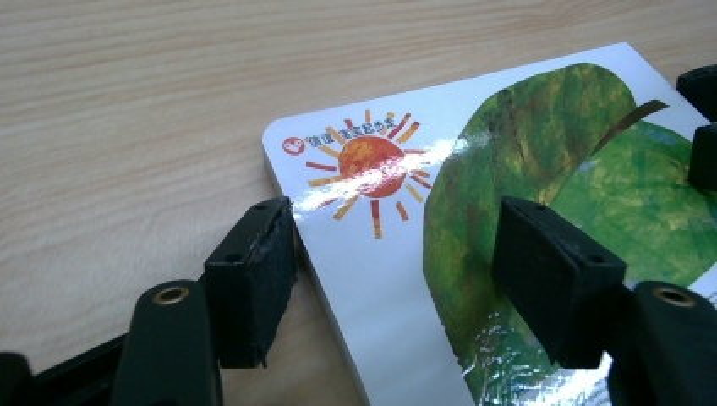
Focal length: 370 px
* **the spot at [536, 389] camera distance:** 8.4 centimetres
* **the spot at [582, 361] camera depth:** 6.9 centimetres
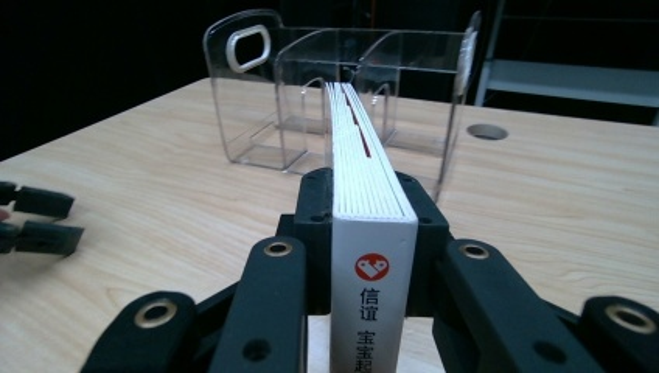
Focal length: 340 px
* **the spot at [563, 160] camera distance:** 36.7 centimetres
* **the spot at [145, 151] camera depth:** 43.2 centimetres
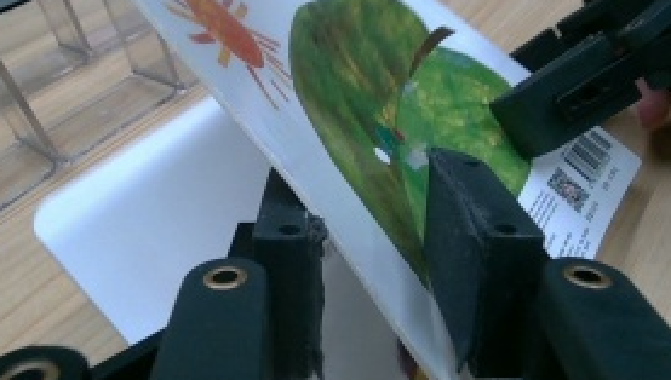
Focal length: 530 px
* **the spot at [548, 190] camera distance:** 17.9 centimetres
* **the spot at [272, 90] camera depth:** 12.1 centimetres
